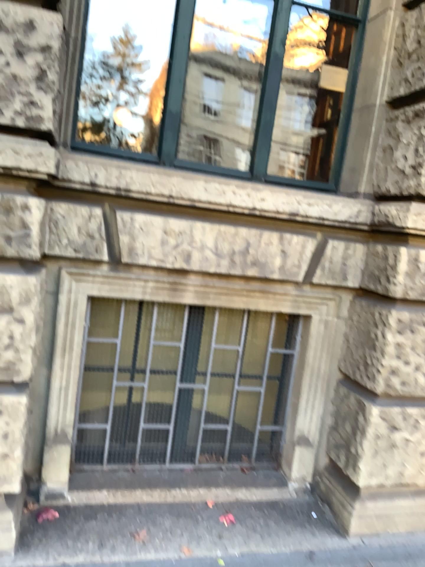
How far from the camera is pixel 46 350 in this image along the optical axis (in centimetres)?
232

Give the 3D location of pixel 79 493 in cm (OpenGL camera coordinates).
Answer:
(-68, -112, -246)

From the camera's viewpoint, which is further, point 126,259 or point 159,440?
point 159,440

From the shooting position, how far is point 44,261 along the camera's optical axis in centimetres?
223

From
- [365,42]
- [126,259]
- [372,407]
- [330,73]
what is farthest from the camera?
[330,73]

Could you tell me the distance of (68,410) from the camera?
2459 millimetres

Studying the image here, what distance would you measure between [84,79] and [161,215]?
780mm

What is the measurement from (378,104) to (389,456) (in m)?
1.90

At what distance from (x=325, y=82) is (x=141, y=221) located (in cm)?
312

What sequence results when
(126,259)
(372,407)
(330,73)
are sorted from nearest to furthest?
(126,259) < (372,407) < (330,73)

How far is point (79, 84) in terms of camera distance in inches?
91.8

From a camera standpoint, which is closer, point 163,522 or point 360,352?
point 163,522

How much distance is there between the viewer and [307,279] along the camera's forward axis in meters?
2.58

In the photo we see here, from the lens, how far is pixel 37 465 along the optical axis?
2.42m

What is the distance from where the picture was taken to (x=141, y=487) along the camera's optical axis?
2594 mm

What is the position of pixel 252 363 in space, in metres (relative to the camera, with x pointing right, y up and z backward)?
(0.24, -0.51, -2.82)

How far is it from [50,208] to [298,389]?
1.70 meters

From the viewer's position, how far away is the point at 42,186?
2148mm

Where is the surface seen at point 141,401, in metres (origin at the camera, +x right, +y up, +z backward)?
(-0.39, -0.69, -2.66)

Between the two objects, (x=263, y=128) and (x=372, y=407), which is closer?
(x=372, y=407)

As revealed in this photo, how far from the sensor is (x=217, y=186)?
7.68 ft

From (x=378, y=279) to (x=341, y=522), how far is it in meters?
1.35

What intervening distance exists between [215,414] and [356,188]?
154cm
